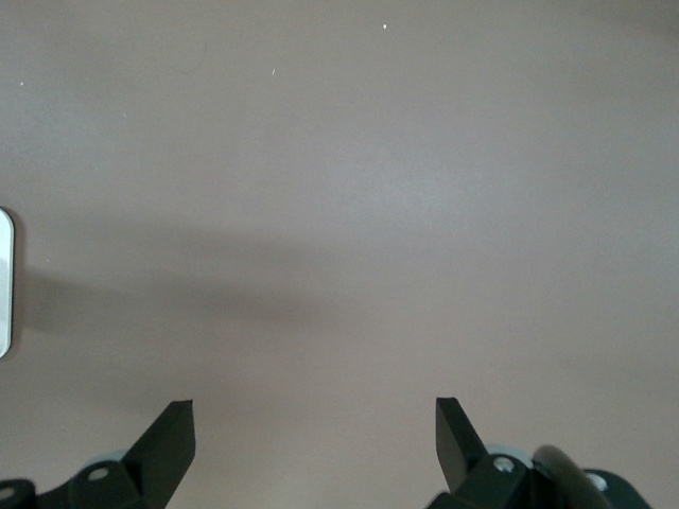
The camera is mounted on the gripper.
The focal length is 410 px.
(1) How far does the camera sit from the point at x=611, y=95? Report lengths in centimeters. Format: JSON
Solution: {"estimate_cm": 54.5}
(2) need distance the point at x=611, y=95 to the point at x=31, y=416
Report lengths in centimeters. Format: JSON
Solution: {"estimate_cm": 91.7}
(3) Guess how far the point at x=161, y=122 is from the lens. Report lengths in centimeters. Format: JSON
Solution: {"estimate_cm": 53.9}
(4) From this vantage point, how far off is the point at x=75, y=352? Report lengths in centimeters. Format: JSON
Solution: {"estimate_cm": 57.0}
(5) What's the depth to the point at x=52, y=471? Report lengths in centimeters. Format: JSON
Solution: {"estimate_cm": 58.7}
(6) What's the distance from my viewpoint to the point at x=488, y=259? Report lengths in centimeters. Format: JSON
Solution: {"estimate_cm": 56.7}
